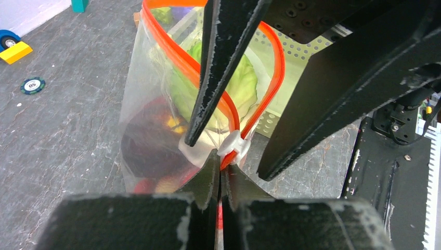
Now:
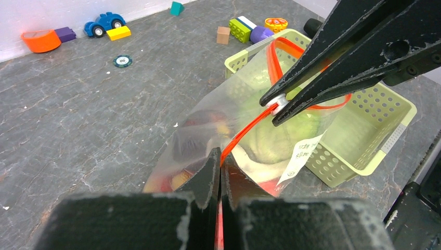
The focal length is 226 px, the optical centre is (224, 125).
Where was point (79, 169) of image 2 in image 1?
[20, 230]
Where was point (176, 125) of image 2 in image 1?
[119, 139]
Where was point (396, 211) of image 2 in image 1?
[358, 150]
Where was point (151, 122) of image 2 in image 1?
[90, 145]
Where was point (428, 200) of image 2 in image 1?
[382, 129]
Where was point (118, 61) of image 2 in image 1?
[27, 87]
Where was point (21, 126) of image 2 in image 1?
out of view
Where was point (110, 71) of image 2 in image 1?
[21, 102]
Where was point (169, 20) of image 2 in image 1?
[75, 20]
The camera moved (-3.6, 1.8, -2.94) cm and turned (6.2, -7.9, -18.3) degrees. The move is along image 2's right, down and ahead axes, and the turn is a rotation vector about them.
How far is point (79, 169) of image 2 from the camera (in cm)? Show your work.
Same point in image 1: (20, 230)
Lens distortion: small
Without the rotation = (20, 230) rotated by (-6.2, 7.9, 18.3) degrees = (40, 186)
Disparity in x = 40 − 79 = -39 px
Pixels from centre = 40 − 224 = -184 px
Depth = (focal length × move right − pixels from centre × move ahead) / disparity = (226 × (-3.6) − (-184) × (-2.94)) / (-39) = (-813.6 − 540.96) / (-39) = -1354.56 / (-39) = 34.7 cm
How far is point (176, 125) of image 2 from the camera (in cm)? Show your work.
Same point in image 1: (119, 139)
Lens distortion: small
Without the rotation = (119, 139) rotated by (-6.2, 7.9, 18.3) degrees = (151, 135)
Disparity in x = 151 − 176 = -25 px
Pixels from centre = 151 − 224 = -73 px
Depth = (focal length × move right − pixels from centre × move ahead) / disparity = (226 × (-3.6) − (-73) × (-2.94)) / (-25) = (-813.6 − 214.62) / (-25) = -1028.22 / (-25) = 41.1 cm
